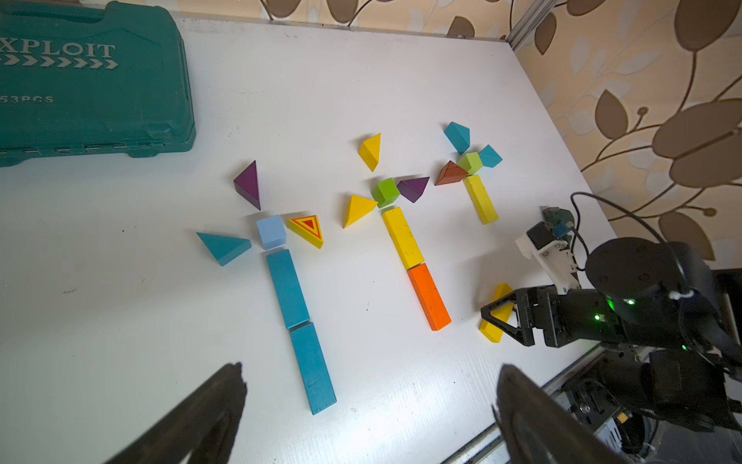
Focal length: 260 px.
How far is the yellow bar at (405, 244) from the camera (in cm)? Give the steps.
True span: about 8.9 cm
Edges: (390, 210), (415, 265)
Span in the image = sqrt((415 - 390)^2 + (265 - 210)^2) = 60 px
Distance from the camera = focal length * true span / span in the image = 260 * 8.9 / 60 = 38.6 cm
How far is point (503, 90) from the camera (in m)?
0.641
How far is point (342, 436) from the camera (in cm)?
30.3
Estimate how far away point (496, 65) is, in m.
0.667
